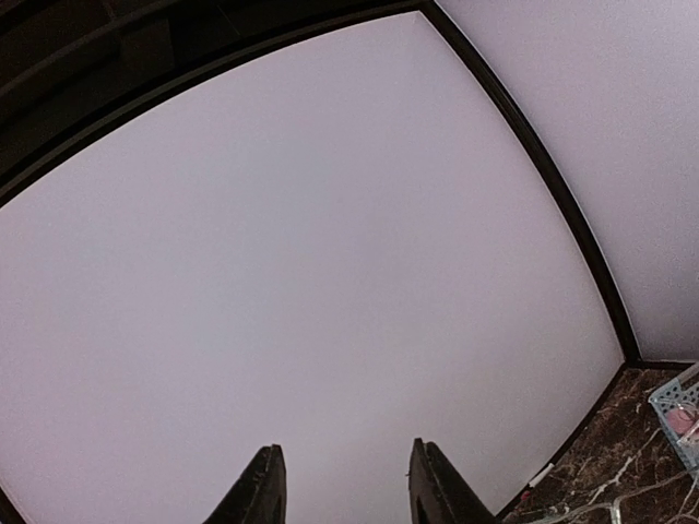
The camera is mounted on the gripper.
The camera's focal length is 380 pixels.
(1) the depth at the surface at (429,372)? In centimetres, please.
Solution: 57.3 cm
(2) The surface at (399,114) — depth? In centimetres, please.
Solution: 63.2 cm
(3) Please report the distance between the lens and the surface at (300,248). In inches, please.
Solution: 21.8 in
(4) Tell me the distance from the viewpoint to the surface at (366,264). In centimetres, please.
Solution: 57.4 cm
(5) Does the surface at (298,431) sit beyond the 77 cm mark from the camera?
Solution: nope
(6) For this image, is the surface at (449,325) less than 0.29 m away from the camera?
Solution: nope
